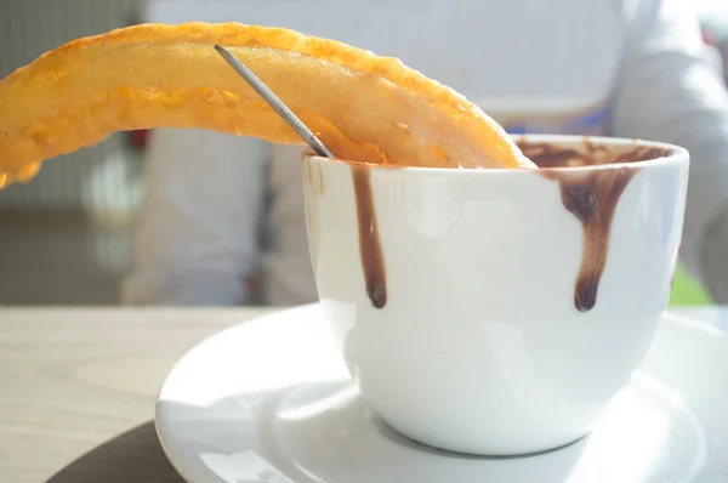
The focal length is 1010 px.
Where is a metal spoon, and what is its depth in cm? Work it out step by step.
Location: (276, 103)
Endpoints: (216, 45), (329, 157)
Size in pixels = √((329 − 216)² + (157 − 45)²) = 159 px
True size ≈ 3.6 cm
Depth = focal length × true size / size in pixels = 1010 × 3.6 / 159 = 22.9 cm
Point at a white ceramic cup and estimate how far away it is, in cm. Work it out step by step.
Location: (496, 289)
Endpoints: (325, 314), (675, 256)
Size in pixels = √((675 − 325)² + (314 − 256)²) = 355 px
True size ≈ 8.0 cm
Depth = focal length × true size / size in pixels = 1010 × 8.0 / 355 = 22.8 cm
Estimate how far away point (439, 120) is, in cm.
23.1
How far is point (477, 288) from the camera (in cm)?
22.3
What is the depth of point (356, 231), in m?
0.233
